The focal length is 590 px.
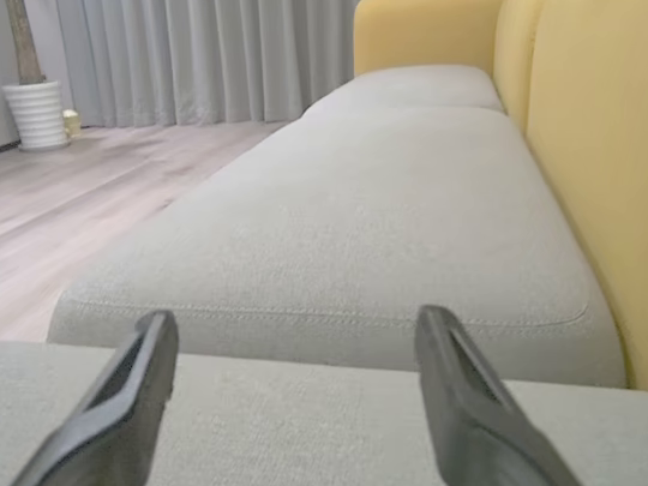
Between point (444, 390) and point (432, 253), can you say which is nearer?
point (444, 390)

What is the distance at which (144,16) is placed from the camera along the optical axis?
3751 mm

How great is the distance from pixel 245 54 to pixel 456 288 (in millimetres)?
3479

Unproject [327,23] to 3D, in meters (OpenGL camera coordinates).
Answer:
(0.014, 1.300, -3.599)

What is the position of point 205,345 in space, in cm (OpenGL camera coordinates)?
(-10.9, -9.5, -53.8)

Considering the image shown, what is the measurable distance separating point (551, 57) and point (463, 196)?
0.53m

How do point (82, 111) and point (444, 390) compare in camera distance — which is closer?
point (444, 390)

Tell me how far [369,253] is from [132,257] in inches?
9.98

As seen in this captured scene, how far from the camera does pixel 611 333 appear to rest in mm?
518

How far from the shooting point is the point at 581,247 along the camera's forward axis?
720 mm

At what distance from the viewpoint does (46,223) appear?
1976 millimetres

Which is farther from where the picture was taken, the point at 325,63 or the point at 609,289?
the point at 325,63

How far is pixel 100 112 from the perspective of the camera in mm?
4018

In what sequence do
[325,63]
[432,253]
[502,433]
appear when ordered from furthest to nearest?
1. [325,63]
2. [432,253]
3. [502,433]

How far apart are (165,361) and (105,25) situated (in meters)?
4.21

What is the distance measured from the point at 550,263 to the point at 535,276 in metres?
0.03

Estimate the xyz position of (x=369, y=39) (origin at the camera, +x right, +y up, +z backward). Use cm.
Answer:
(20.0, 92.1, -275.4)

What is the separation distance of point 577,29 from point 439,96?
818 mm

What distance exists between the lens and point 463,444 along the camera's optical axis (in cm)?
8.1

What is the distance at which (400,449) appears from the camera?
0.28 metres

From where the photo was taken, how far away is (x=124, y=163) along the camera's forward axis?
2.86m

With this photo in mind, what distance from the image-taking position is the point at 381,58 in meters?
2.76

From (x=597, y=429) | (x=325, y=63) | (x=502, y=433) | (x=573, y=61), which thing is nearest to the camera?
(x=502, y=433)
